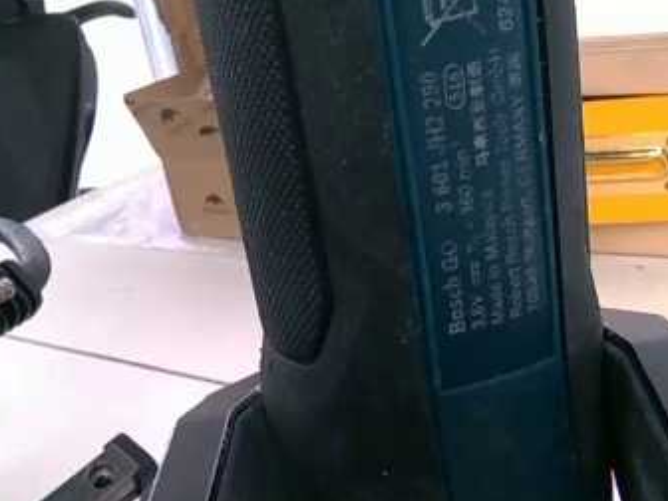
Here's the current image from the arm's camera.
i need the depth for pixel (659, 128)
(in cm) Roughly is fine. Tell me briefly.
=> About 40 cm from the camera.
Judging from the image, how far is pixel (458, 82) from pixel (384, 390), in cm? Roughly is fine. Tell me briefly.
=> Looks like 3 cm.
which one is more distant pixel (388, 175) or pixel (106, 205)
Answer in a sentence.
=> Pixel (106, 205), it's more distant.
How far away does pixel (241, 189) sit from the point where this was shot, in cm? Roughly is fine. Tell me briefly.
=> About 7 cm.
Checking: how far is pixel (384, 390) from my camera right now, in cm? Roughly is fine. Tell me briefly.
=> Maybe 7 cm.
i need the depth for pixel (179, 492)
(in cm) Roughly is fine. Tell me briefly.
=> Depth: 7 cm.
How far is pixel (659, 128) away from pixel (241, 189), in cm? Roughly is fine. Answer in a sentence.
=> My estimate is 38 cm.
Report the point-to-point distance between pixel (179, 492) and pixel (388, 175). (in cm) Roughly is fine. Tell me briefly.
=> Looks like 4 cm.
